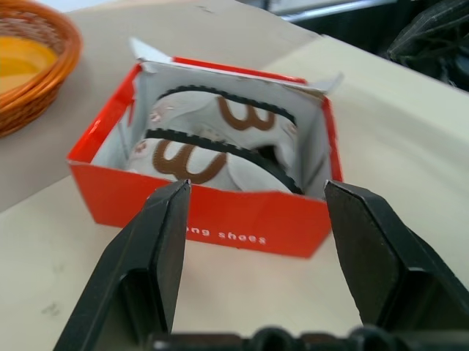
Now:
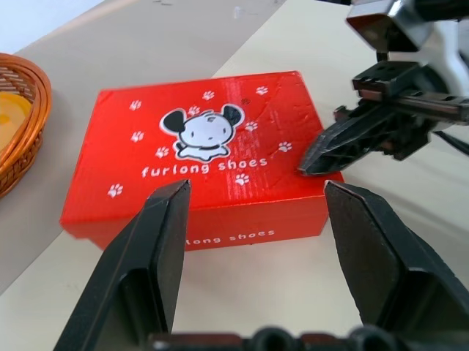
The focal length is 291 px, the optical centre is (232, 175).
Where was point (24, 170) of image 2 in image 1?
[32, 117]
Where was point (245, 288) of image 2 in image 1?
[225, 283]
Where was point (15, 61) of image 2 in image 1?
[55, 14]
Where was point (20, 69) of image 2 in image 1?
[59, 22]
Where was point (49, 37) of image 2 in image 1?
[90, 10]
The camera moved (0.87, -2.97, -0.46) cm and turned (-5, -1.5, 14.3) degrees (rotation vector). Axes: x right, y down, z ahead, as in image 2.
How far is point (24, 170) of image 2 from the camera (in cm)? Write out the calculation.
Match in image 1: (32, 117)
Lens distortion: small
With the camera's turn undone = (32, 117) rotated by (5, 1.5, -14.3) degrees = (29, 142)
Disparity in y = 142 - 170 = -28 px
Pixels from centre = 142 - 175 = -33 px
Depth = (focal length * move down - pixels from centre * move ahead) / disparity = (291 * (-2.97) - (-33) * (-0.46)) / (-28) = (-864.27 - 15.18) / (-28) = -879.45 / (-28) = 31.4 cm
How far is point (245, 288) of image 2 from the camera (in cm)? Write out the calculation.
Match in image 1: (225, 283)
Lens distortion: small
With the camera's turn undone = (225, 283) rotated by (5, 1.5, -14.3) degrees = (256, 253)
Disparity in y = 253 - 288 = -35 px
Pixels from centre = 253 - 175 = 78 px
Depth = (focal length * move down - pixels from centre * move ahead) / disparity = (291 * (-2.97) - 78 * (-0.46)) / (-35) = (-864.27 - (-35.88)) / (-35) = -828.39 / (-35) = 23.7 cm
